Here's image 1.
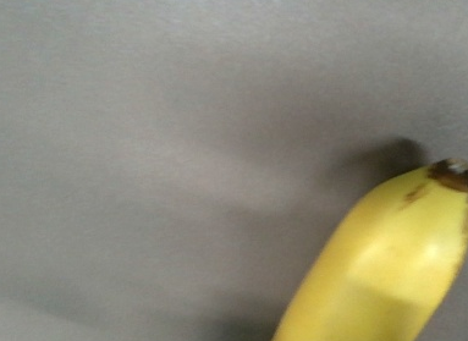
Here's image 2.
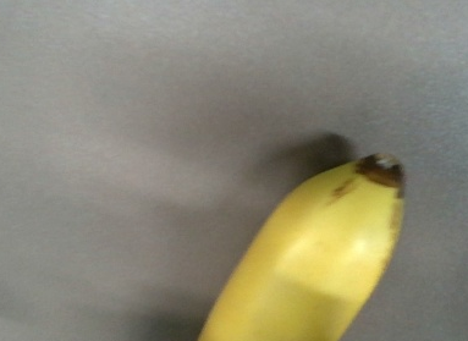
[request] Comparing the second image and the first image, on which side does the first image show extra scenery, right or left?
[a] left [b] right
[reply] a
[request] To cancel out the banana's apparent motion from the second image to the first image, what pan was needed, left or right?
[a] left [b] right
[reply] b
